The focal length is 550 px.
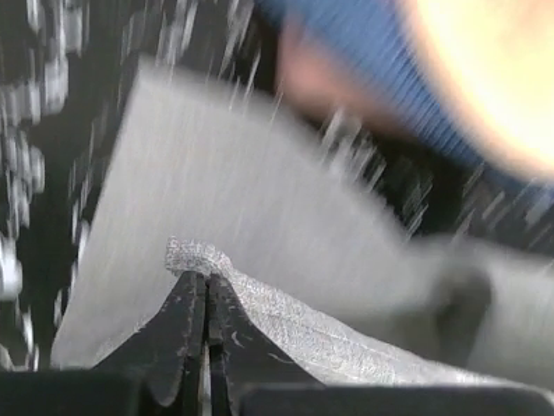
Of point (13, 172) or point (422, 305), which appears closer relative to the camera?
point (13, 172)

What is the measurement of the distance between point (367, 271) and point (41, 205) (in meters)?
0.277

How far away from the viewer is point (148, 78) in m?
0.456

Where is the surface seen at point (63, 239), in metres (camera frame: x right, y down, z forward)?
(-0.159, 0.023, 0.390)

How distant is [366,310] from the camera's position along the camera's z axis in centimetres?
47.3

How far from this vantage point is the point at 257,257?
1.465 feet

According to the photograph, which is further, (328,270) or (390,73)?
(328,270)

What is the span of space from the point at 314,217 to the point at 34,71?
262 millimetres

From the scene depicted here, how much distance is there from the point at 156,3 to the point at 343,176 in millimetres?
229

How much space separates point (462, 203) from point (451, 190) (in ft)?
0.053

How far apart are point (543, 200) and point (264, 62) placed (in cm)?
32.3

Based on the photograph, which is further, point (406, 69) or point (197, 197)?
point (197, 197)

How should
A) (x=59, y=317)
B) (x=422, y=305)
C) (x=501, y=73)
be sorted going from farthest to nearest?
(x=422, y=305)
(x=501, y=73)
(x=59, y=317)

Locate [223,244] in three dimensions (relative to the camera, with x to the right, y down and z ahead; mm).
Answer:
(-44, 30, 438)

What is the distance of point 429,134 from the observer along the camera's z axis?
1.381ft

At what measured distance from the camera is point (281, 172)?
1.573 ft

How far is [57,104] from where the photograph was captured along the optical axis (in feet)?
1.373

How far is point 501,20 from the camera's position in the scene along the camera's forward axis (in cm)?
38.7

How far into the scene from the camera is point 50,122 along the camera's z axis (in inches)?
16.22

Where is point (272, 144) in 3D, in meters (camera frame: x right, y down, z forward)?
(-0.005, -0.056, 0.485)

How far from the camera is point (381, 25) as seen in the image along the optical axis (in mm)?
409

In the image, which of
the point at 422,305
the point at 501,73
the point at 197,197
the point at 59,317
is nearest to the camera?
the point at 59,317

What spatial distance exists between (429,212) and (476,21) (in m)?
0.189
